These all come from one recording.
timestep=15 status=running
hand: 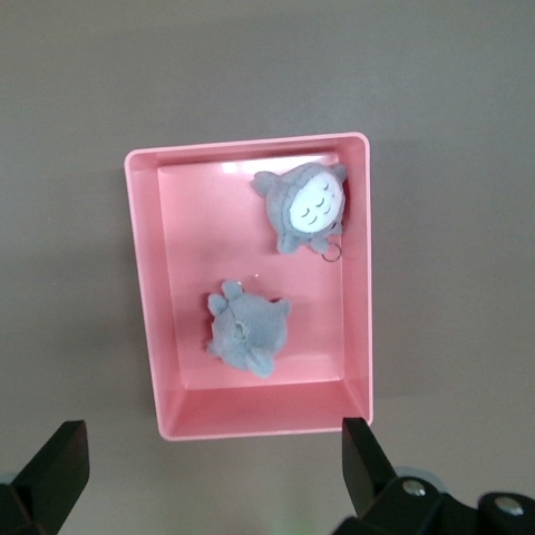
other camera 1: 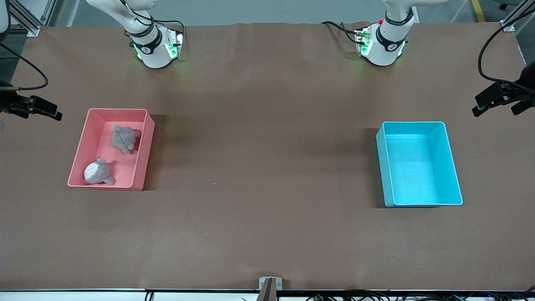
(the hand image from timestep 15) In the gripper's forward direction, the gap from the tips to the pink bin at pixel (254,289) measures 39 centimeters.
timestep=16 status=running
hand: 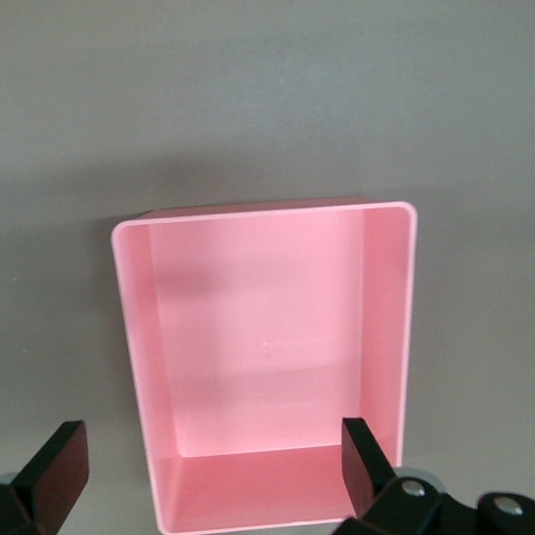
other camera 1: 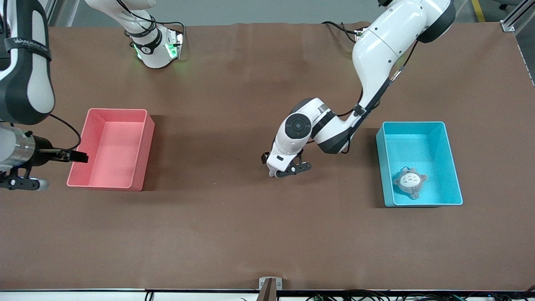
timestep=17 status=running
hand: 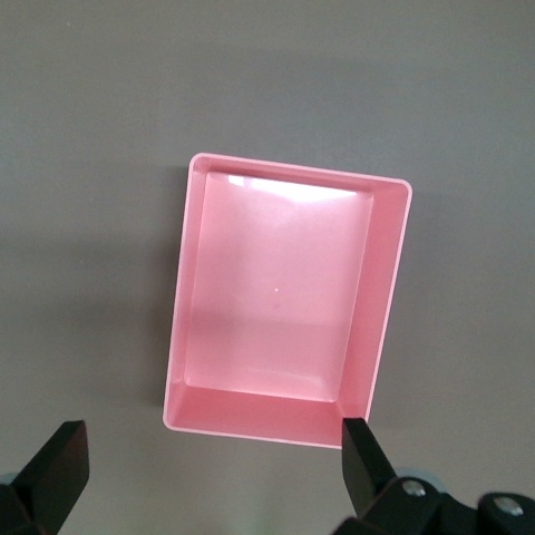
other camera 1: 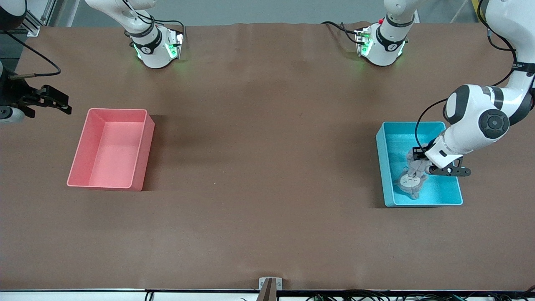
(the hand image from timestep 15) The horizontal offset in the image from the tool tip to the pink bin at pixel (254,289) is 3 centimeters right.
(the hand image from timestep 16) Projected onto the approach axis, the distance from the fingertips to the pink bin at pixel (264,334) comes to 31 centimeters.
